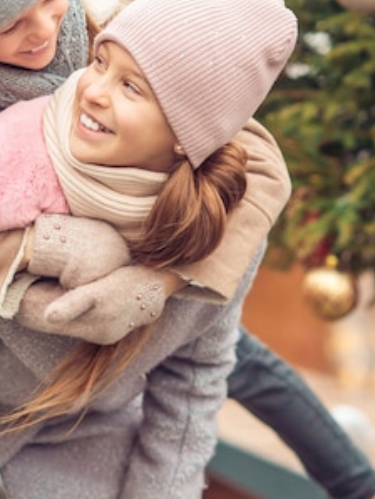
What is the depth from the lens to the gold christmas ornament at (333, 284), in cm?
313.3
